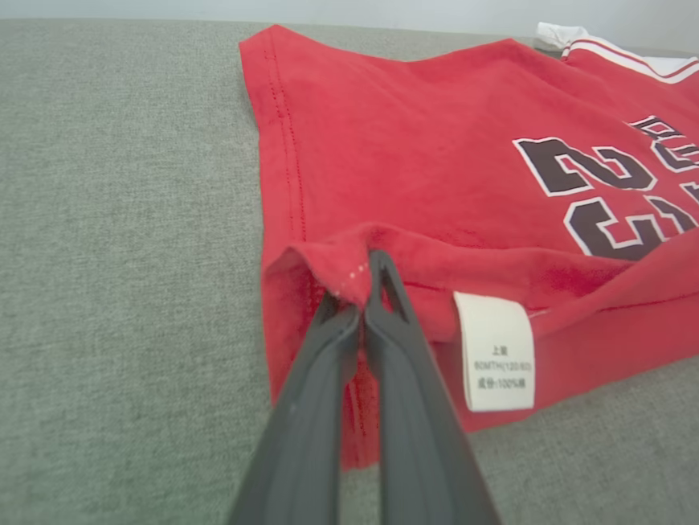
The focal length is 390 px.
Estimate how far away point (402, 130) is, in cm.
20.8
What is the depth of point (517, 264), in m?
0.139
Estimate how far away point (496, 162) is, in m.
0.207
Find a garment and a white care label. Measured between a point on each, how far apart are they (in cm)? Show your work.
Garment: pixel (530, 170), depth ≈ 21.0 cm
White care label: pixel (498, 350), depth ≈ 11.6 cm
Offset across the image ≈ 9.1 cm
Depth offset = 21.0 − 11.6 = 9.4 cm
Distance = √(offset across the image² + depth offset²) = √(9.1² + 9.4²) = 13.1 cm
